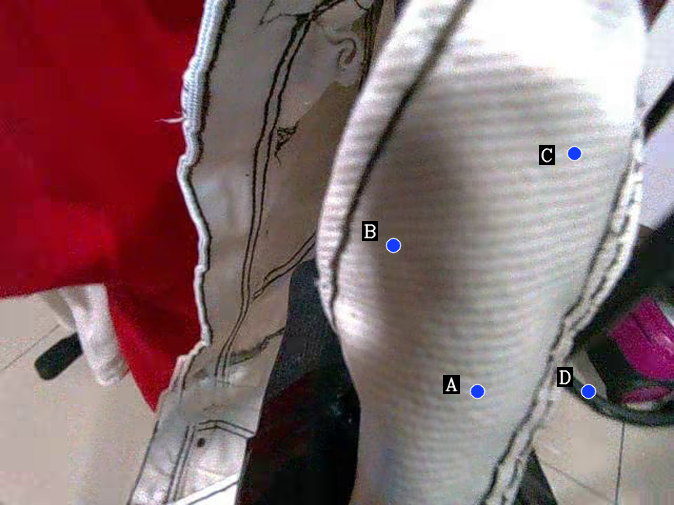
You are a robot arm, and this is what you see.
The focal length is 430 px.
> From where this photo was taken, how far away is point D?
87.3 cm.
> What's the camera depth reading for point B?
6.2 cm.
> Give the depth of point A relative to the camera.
6.4 cm.
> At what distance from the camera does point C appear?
5.7 cm.
